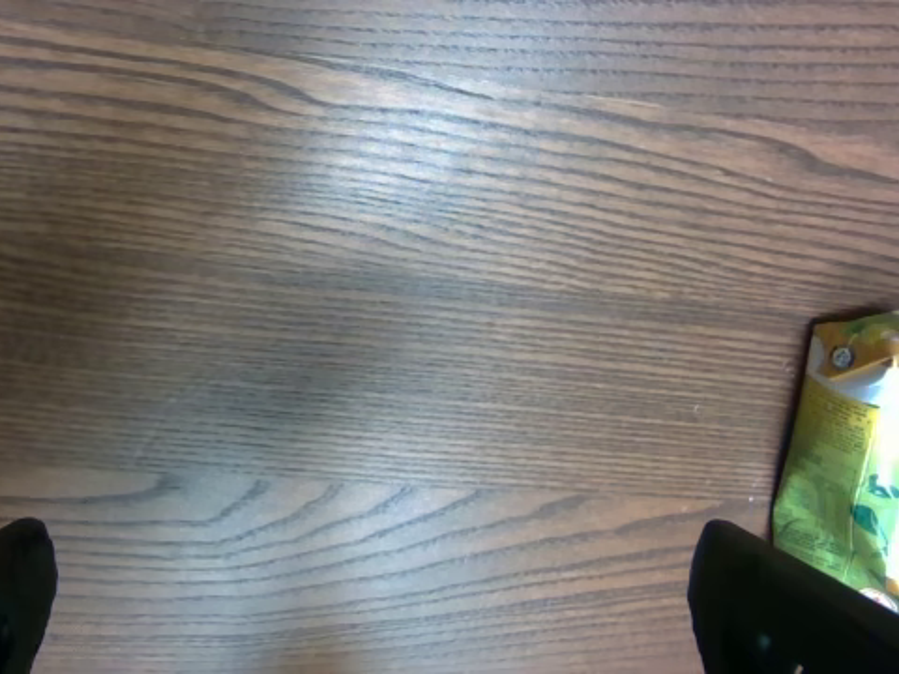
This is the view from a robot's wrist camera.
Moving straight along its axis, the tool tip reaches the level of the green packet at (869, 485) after 13 centimeters.
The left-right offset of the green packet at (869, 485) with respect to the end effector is 21 centimeters to the right.
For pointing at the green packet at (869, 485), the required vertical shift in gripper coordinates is down.
